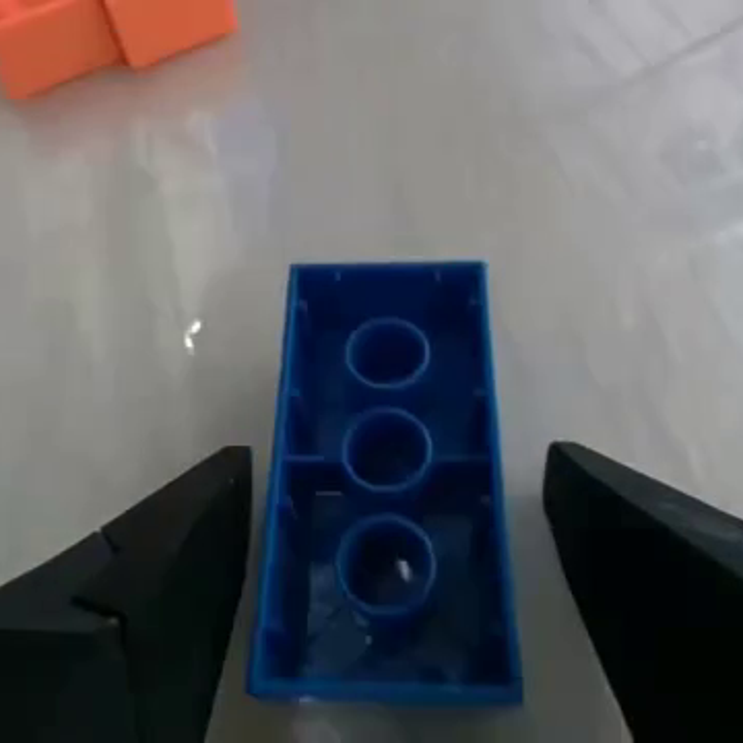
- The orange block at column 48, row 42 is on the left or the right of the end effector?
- Left.
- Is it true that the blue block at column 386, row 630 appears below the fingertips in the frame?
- Yes.
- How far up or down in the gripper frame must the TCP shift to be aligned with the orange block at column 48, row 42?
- 2.9 inches up.
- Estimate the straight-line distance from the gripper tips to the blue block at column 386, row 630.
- 1.0 inches.
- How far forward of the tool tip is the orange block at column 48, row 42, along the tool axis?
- 3.6 inches.
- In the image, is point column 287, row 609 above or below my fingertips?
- Below.
